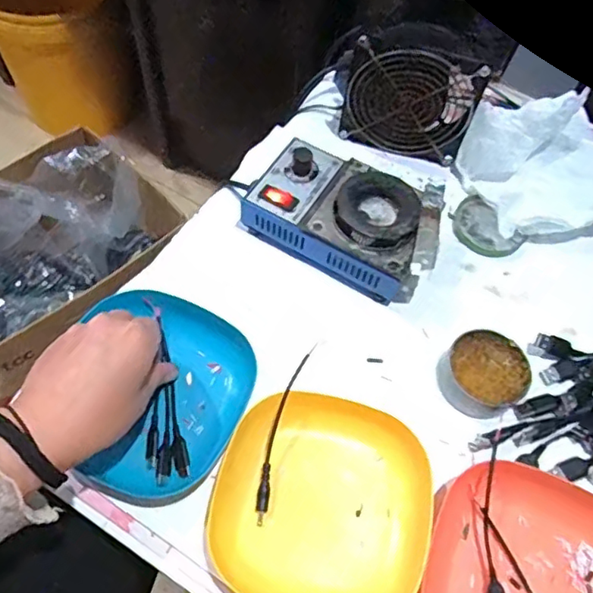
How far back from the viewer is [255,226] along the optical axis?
1.605ft

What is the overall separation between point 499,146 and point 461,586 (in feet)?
1.29

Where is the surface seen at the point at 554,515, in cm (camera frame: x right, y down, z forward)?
(18.2, 15.4, 40.6)

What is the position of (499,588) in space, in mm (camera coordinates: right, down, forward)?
(132, 189, 375)

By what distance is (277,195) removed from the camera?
0.48 meters

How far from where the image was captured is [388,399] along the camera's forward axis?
1.476ft

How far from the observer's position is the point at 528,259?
1.716ft

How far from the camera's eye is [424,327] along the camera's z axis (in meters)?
0.48

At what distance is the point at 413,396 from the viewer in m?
0.45

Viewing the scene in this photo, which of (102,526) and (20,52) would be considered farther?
(20,52)

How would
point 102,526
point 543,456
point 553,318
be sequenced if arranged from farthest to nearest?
point 553,318
point 543,456
point 102,526

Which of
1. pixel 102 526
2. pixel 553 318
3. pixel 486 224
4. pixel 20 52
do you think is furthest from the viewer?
pixel 20 52

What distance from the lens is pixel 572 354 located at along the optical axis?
18.64 inches

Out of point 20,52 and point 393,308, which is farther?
point 20,52

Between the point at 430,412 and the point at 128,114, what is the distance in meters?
1.03

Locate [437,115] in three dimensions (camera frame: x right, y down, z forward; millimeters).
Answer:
(131, -168, 536)

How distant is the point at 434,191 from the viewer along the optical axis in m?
0.49

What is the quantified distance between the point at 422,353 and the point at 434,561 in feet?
0.51

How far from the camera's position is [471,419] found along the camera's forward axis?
44.1 centimetres

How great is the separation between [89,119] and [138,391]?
40.56 inches

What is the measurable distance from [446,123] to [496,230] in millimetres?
111

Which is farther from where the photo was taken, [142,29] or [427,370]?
[142,29]
